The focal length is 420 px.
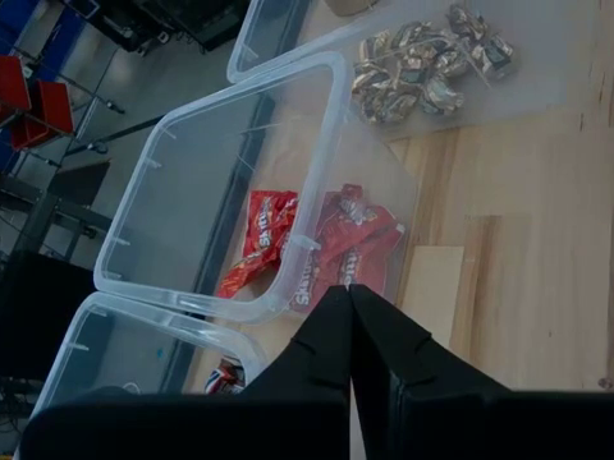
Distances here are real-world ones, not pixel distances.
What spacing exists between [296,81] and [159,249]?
224 millimetres

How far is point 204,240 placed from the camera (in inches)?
19.62

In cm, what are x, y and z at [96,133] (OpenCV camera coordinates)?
(-196.1, -90.0, 382.6)

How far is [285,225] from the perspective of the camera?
1.388 ft

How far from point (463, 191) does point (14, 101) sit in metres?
3.777

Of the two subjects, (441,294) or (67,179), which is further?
(67,179)

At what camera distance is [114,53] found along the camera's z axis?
4081mm

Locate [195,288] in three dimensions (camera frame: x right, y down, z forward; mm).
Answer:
(-132, 69, 487)

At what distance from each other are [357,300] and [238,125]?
35.7 centimetres

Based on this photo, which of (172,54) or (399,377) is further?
(172,54)

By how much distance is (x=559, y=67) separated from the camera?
0.331 meters

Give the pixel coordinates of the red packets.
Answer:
(326,249)

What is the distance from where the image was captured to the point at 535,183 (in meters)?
0.306

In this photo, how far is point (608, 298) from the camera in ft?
0.818

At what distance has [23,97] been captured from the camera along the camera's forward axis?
10.400 feet

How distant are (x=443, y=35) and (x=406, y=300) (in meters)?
0.275

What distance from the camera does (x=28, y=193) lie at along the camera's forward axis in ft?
7.596

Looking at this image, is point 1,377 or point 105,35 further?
point 105,35
